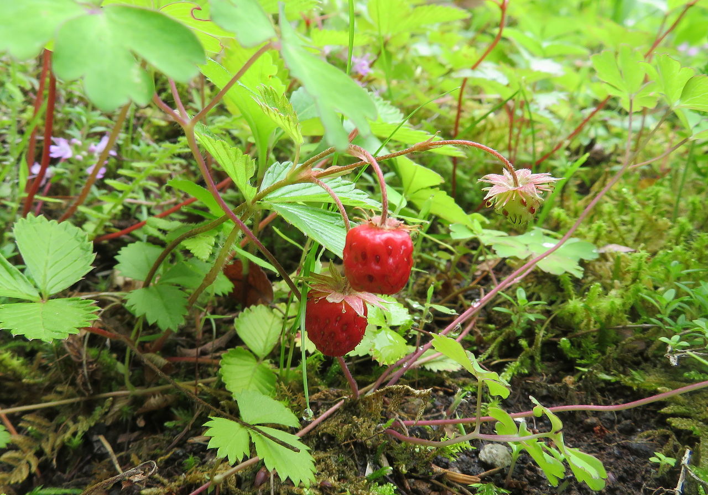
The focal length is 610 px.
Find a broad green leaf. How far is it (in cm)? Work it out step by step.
Location: (119, 50)
Endpoints: (53, 56), (202, 50)
Size in pixels = sqrt((202 - 53)^2 + (56 - 50)^2) = 149 px
Real size: about 1.9 cm
Depth = focal length * real size / size in pixels = 610 * 1.9 / 149 = 7.8 cm
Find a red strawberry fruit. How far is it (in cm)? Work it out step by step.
Location: (336, 314)
Endpoints: (333, 264), (338, 356)
Size in pixels = sqrt((338 - 333)^2 + (356 - 264)^2) = 92 px
Real size: about 1.6 cm
Depth = focal length * real size / size in pixels = 610 * 1.6 / 92 = 10.6 cm
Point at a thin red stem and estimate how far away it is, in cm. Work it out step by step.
Location: (45, 144)
Endpoints: (26, 215), (47, 57)
Size in pixels = sqrt((47 - 26)^2 + (215 - 57)^2) = 159 px
Real size: about 3.9 cm
Depth = focal length * real size / size in pixels = 610 * 3.9 / 159 = 15.0 cm
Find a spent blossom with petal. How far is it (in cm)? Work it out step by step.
Location: (517, 193)
Endpoints: (484, 197), (552, 189)
Size in pixels = sqrt((552 - 484)^2 + (197 - 189)^2) = 68 px
Real size: about 1.2 cm
Depth = focal length * real size / size in pixels = 610 * 1.2 / 68 = 10.8 cm
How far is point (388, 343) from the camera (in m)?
0.125
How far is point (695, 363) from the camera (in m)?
0.129
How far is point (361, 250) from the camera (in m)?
0.092
